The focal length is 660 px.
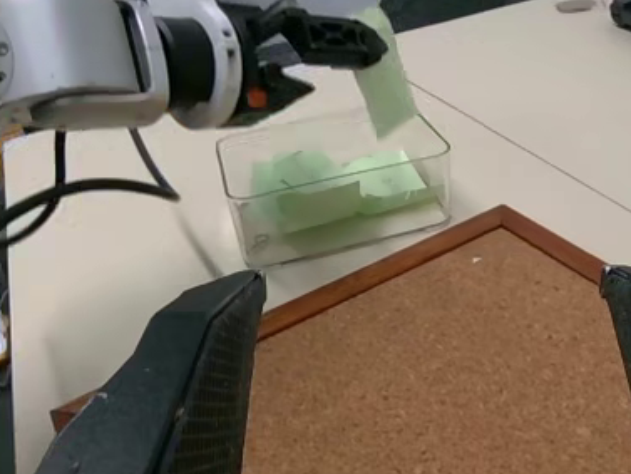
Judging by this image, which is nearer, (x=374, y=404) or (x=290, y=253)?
(x=374, y=404)

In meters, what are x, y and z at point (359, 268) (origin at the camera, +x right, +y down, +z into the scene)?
(0.028, 0.020, 0.420)

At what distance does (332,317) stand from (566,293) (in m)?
0.128

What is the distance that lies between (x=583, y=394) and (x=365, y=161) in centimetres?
25.0

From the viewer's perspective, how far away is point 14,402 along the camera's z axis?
36.4 cm

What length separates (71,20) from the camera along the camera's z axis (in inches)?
11.56

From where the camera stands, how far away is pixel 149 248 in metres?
0.474

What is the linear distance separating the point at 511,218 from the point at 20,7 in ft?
0.964

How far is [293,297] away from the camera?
405 millimetres

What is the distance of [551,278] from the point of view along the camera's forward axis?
1.187ft

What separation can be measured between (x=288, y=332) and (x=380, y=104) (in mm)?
161

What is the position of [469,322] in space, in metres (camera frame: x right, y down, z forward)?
(0.081, 0.045, 0.342)

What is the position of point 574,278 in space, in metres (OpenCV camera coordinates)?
(0.145, 0.024, 0.359)

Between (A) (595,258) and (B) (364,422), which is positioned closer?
(B) (364,422)

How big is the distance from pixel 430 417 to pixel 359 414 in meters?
0.033

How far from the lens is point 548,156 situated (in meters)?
0.501

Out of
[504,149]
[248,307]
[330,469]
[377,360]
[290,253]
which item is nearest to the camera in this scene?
[248,307]

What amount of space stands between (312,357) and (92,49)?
17.8 centimetres

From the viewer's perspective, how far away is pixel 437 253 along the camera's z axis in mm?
399

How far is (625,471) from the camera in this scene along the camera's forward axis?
0.836 ft

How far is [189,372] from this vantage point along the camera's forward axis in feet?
0.228

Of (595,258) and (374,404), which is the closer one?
(374,404)

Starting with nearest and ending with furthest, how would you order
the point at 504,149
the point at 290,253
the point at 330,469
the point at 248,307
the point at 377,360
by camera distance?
the point at 248,307 → the point at 330,469 → the point at 377,360 → the point at 290,253 → the point at 504,149
